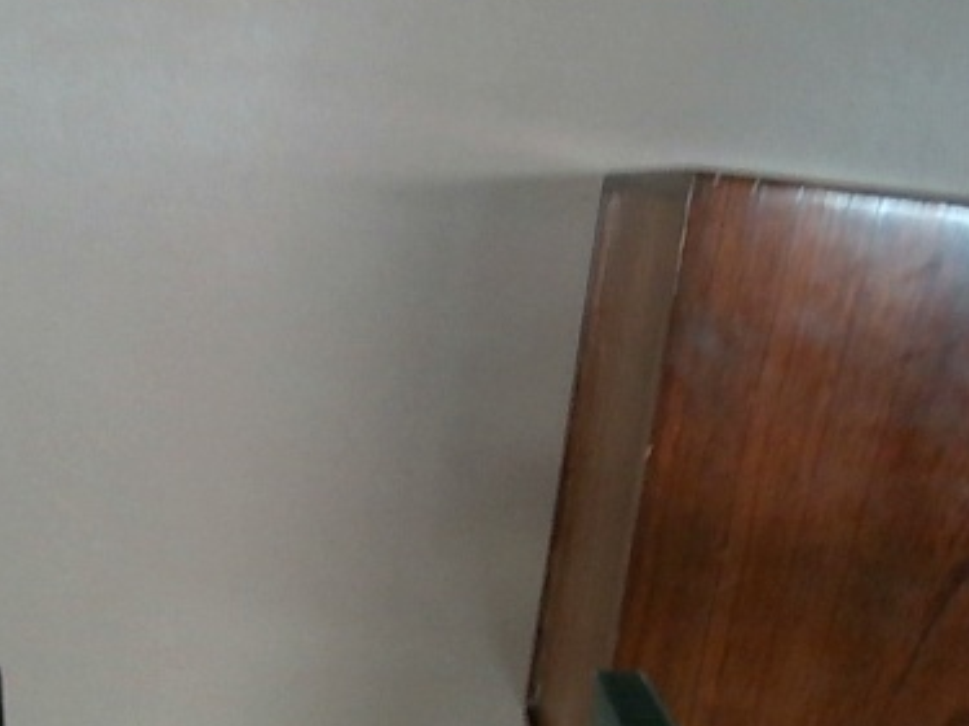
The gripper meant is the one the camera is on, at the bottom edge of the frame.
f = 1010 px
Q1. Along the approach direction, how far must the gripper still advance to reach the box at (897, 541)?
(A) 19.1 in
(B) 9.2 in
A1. (B)

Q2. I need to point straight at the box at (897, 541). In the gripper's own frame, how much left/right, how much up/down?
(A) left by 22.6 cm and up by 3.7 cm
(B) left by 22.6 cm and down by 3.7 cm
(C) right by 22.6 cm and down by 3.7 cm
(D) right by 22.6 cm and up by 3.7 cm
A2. (C)

